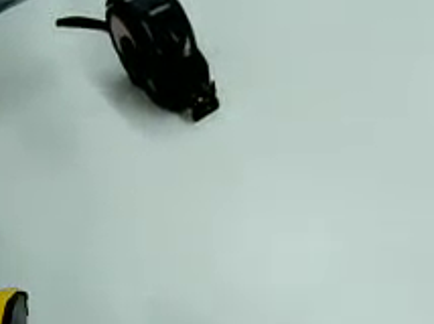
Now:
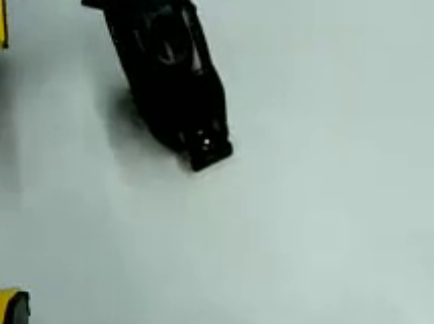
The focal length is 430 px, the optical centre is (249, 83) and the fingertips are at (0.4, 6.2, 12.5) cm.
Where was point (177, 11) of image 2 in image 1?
[174, 6]
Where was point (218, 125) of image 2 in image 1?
[207, 88]
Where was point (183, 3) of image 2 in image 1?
[175, 2]
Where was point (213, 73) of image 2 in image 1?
[199, 54]
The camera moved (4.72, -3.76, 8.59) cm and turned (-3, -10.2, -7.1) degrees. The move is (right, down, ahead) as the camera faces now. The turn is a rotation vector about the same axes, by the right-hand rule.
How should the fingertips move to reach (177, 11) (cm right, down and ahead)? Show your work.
Match in image 1: (174, 6)
Lens distortion: small
With the camera's turn undone = (174, 6) rotated by (3, 10.2, 7.1) degrees = (262, -20)
Shift in x = 262 − 177 = 85 px
Pixels from centre = 262 − 249 = 13 px
Depth = (focal length × move right − pixels from centre × move ahead) ÷ shift = (430 × 4.72 − 13 × 8.59) ÷ 85 = (2029.6 − 111.67) ÷ 85 = 1917.93 ÷ 85 = 22.6 cm
Right of the camera = (x − centre x) × depth ÷ focal length = (177 − 249) × 22.6 ÷ 430 = -3.8 cm
Down from the camera = (y − centre y) × depth ÷ focal length = (11 − 83) × 22.6 ÷ 430 = -3.8 cm
Offset = (right, down, depth) − fingertips = (-3.8, -3.8, 22.6) − (0.4, 6.2, 12.5) = (-4.2, -10.0, 10.1) cm
Between the fingers? no
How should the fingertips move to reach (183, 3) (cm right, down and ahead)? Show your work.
Match in image 1: (175, 2)
Lens distortion: small
With the camera's turn undone = (175, 2) rotated by (3, 10.2, 7.1) degrees = (264, -24)
Shift in x = 264 − 183 = 81 px
Pixels from centre = 264 − 249 = 15 px
Depth = (focal length × move right − pixels from centre × move ahead) ÷ shift = (430 × 4.72 − 15 × 8.59) ÷ 81 = (2029.6 − 128.85) ÷ 81 = 1900.75 ÷ 81 = 23.5 cm
Right of the camera = (x − centre x) × depth ÷ focal length = (183 − 249) × 23.5 ÷ 430 = -3.6 cm
Down from the camera = (y − centre y) × depth ÷ focal length = (3 − 83) × 23.5 ÷ 430 = -4.4 cm
Offset = (right, down, depth) − fingertips = (-3.6, -4.4, 23.5) − (0.4, 6.2, 12.5) = (-4.0, -10.6, 11.0) cm
Between the fingers? no
